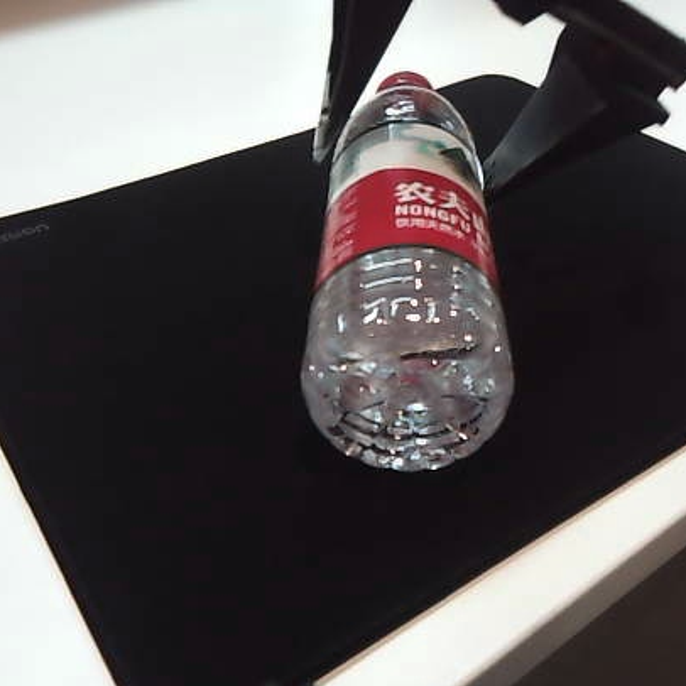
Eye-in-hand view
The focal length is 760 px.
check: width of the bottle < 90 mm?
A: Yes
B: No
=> A: Yes
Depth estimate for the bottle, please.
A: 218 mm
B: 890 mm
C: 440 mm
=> A: 218 mm
